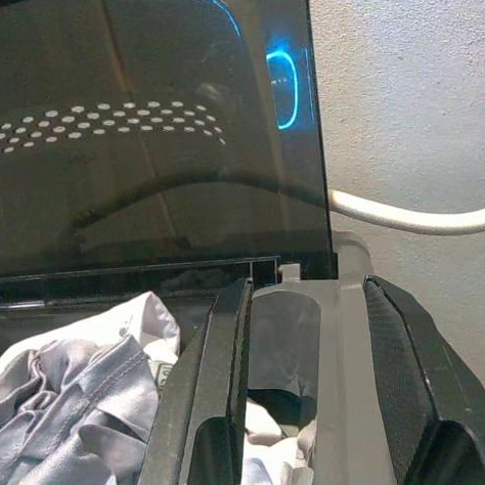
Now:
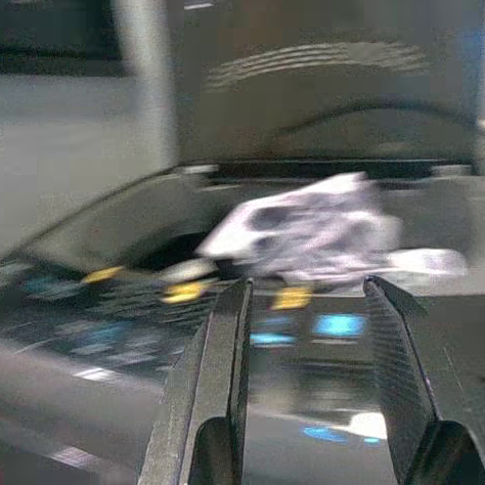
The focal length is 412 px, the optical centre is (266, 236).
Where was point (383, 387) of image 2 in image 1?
on the gripper
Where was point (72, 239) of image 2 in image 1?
out of view
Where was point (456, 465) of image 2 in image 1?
on the gripper
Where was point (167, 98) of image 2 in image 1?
out of view
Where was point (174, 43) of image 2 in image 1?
out of view
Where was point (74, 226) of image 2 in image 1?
out of view
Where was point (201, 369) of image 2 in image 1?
on the gripper
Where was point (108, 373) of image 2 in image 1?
out of view
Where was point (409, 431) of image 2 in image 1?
on the gripper
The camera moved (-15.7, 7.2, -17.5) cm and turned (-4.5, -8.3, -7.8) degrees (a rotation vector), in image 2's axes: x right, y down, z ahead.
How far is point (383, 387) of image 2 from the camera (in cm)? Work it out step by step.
In image 1: it moves with the camera, so can't triangulate
Depth by eye: about 9.4 cm
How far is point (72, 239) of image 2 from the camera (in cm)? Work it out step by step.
In image 1: out of view, so can't triangulate
Depth by eye: about 45.6 cm
